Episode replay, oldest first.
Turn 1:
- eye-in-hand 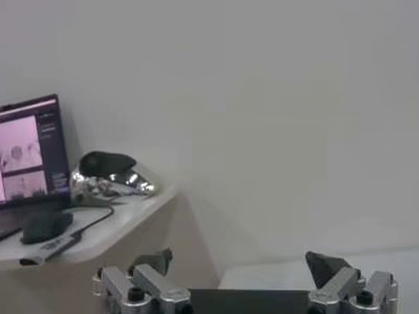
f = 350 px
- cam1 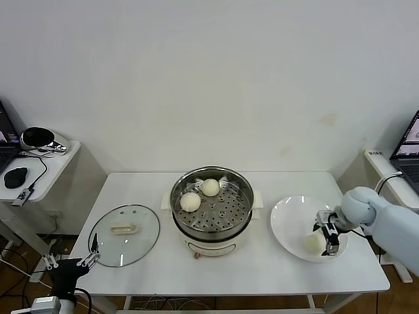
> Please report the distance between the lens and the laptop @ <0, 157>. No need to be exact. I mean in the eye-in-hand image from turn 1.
The laptop @ <0, 157> sits about 88 cm away.
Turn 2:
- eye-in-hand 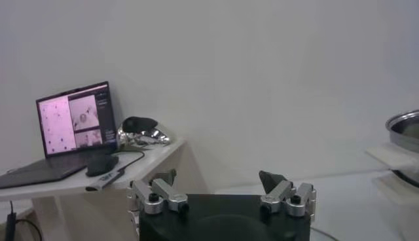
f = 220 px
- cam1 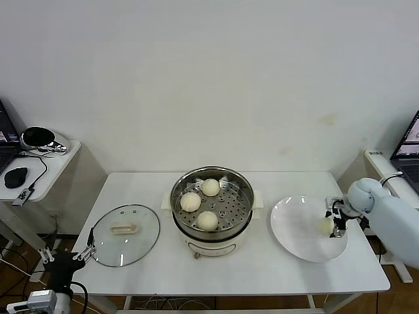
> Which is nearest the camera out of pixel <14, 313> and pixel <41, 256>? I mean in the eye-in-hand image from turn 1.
That would be pixel <41, 256>.
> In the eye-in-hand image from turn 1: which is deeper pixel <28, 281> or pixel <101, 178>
Pixel <28, 281> is the farther one.
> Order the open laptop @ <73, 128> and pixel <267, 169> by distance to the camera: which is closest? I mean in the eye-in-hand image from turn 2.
Pixel <267, 169>.
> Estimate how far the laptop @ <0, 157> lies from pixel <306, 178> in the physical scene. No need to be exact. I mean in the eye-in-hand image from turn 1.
About 74 cm.
